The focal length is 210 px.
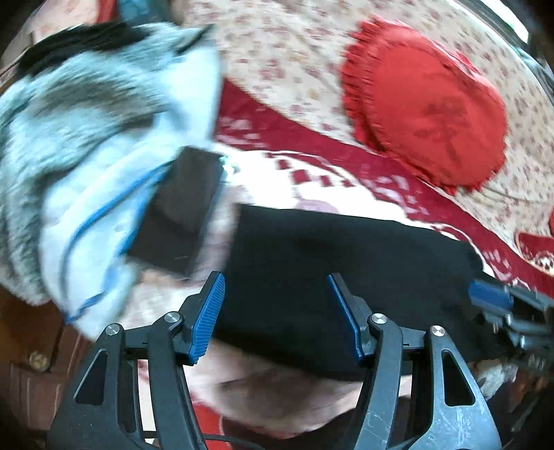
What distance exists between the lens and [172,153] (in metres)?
0.229

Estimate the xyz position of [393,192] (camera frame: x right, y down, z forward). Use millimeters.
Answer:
(151, -43, 240)

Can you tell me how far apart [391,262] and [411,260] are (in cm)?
2.6

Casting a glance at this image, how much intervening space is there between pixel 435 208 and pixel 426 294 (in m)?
0.167

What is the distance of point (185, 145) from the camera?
0.241 meters

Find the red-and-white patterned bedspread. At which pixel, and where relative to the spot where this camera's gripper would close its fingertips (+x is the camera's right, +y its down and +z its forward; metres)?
(312, 165), offset (0.050, -0.115, 0.140)

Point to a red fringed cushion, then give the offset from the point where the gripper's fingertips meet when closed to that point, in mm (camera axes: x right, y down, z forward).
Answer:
(425, 104), offset (269, -252, 129)

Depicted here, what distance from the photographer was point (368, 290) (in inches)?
6.27

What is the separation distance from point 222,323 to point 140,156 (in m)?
0.191

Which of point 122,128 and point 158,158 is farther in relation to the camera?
point 158,158

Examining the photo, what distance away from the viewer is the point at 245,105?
1.059 ft

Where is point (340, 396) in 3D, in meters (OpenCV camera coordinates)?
(0.057, 0.146, 0.133)

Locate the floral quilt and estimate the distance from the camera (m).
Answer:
(277,52), 0.379 m

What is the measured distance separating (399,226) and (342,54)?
0.374 metres

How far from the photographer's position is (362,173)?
0.889 ft

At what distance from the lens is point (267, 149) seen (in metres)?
0.291

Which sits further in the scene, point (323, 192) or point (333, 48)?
point (333, 48)

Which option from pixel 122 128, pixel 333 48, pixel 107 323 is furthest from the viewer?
pixel 333 48

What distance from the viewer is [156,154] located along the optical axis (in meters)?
0.212

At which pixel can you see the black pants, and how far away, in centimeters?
(346,262), 16.9 centimeters

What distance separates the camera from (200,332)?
75 millimetres
